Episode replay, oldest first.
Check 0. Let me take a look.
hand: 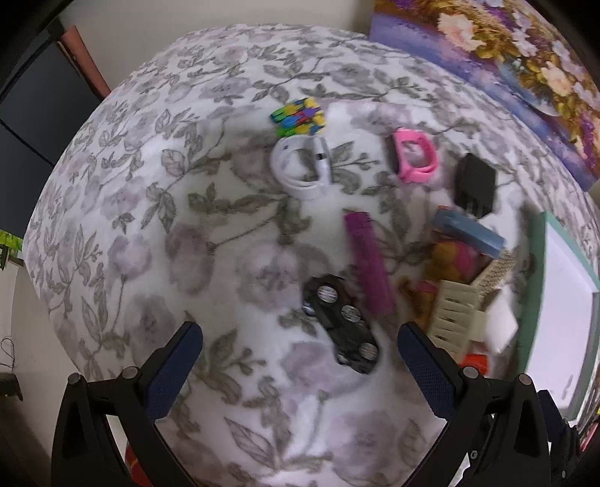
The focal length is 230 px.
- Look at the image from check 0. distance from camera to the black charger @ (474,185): 15.8 cm
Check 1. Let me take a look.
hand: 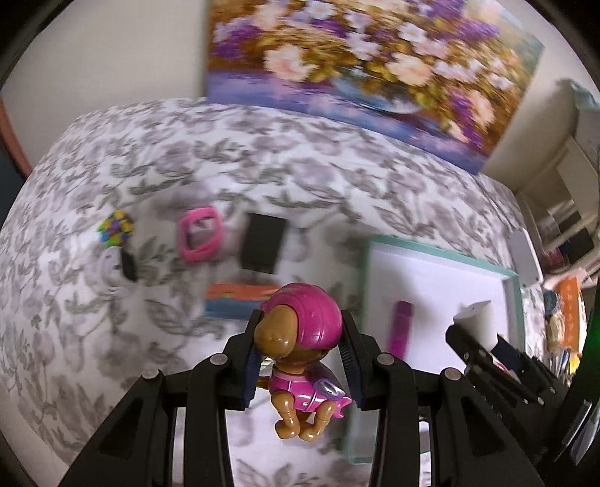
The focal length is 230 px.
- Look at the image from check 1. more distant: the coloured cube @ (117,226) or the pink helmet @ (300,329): the coloured cube
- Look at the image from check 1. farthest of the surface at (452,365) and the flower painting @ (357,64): the flower painting @ (357,64)
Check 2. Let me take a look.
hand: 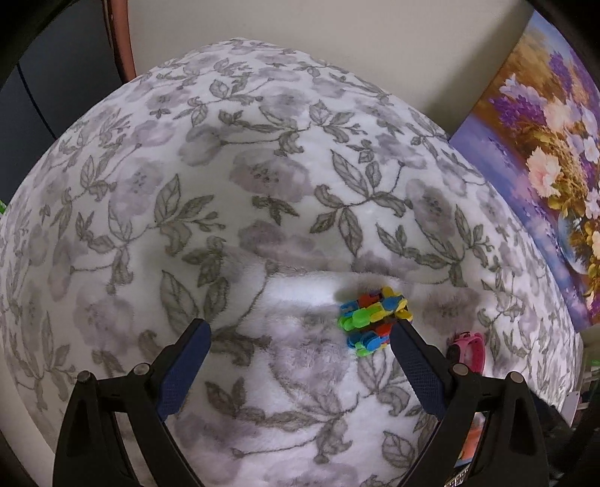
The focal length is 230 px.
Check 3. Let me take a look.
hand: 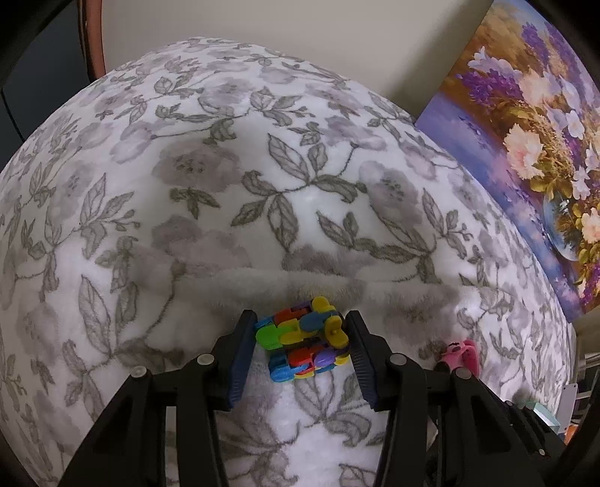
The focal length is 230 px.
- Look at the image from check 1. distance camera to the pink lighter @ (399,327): 21.5 cm
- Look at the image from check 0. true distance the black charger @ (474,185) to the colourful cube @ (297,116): 17.2 cm
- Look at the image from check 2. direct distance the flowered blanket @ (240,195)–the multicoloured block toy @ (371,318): 13.9 cm
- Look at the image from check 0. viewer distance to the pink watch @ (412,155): 19.6 cm
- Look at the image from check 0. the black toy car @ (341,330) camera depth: 13.5 cm
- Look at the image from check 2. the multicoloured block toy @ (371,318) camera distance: 13.4 cm
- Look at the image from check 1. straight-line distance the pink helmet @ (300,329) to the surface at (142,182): 31.4 cm
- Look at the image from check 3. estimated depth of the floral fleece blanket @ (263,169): 16.9 cm
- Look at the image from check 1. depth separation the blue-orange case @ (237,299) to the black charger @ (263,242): 3.1 cm
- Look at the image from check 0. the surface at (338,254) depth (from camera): 17.5 cm
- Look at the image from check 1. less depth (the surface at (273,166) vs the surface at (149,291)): the surface at (149,291)
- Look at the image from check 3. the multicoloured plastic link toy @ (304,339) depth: 10.4 cm
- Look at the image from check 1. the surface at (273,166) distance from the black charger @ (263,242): 11.7 cm
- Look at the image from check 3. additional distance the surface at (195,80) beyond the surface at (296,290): 7.4 cm
